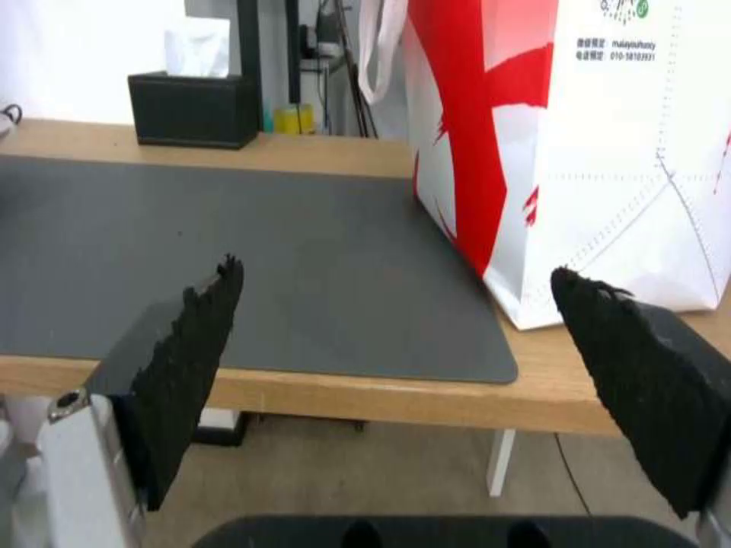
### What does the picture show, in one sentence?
It shows a robot gripper in front of a wooden table that holds a grey mat, a tissue box and a printed bag.

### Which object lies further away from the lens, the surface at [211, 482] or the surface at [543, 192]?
surface at [211, 482]

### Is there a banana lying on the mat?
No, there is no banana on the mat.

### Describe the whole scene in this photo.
A light wooden table with a dark grey mat on it stands over a plain floor. A red and white bag sits at the right of the table, and a black tissue box is near the back on the left. Two dark, rough-edged gripper fingers reach in from the lower corners.

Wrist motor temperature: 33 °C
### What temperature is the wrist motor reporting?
The wrist motor is reporting 33 °C.

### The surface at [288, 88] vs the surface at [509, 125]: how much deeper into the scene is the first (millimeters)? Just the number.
1200

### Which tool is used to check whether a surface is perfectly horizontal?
A spirit level is used to check that.

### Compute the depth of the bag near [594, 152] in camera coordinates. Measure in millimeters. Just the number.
267

